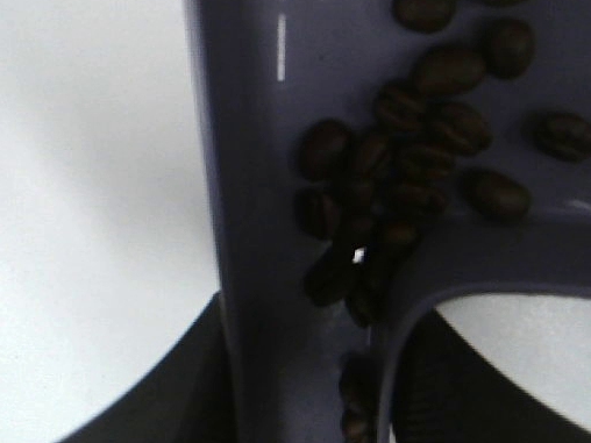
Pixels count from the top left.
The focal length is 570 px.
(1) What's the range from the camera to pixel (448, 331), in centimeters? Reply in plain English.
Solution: Pixel (448, 331) sits 9.8 cm from the camera.
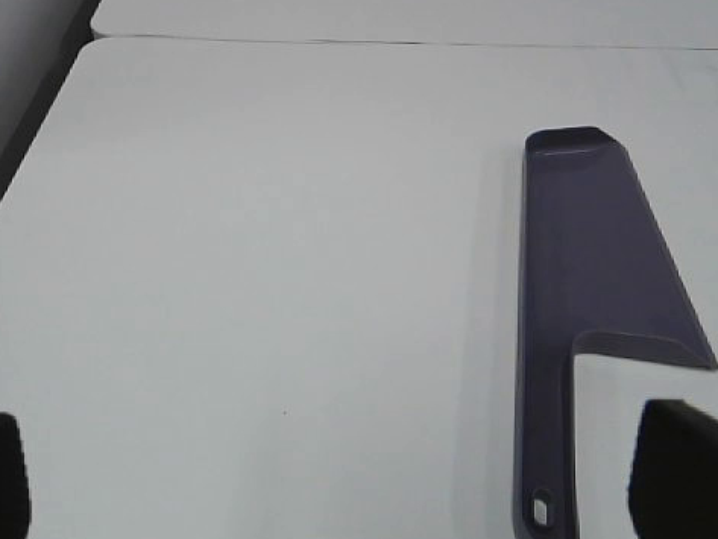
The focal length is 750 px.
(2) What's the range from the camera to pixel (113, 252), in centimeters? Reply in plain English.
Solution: Pixel (113, 252) sits 50.6 cm from the camera.
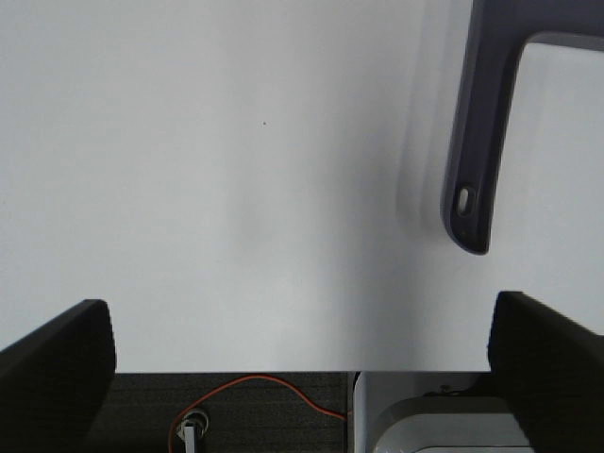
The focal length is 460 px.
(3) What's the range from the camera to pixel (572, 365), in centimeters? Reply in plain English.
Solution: Pixel (572, 365) sits 9.0 cm from the camera.
